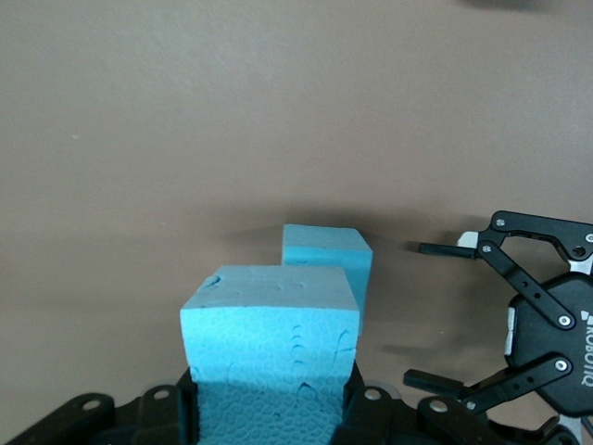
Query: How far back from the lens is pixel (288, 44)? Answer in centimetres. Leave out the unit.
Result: 25
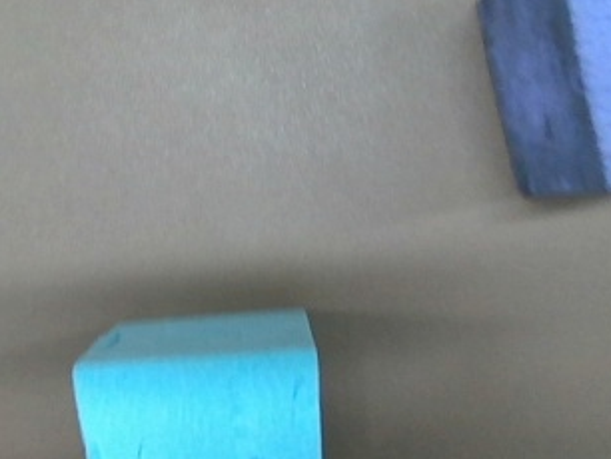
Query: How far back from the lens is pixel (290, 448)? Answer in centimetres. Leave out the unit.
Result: 18
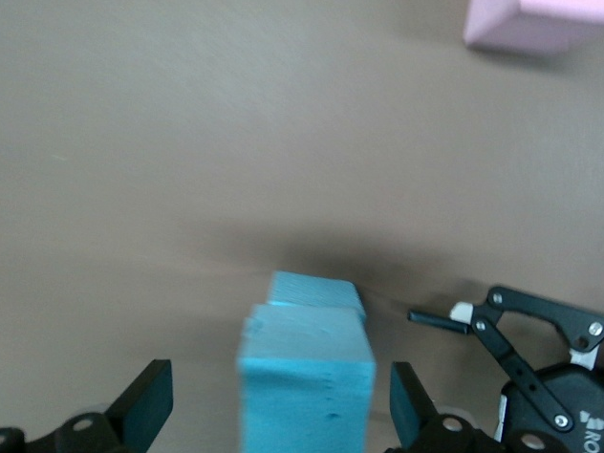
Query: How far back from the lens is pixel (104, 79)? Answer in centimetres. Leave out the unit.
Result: 25
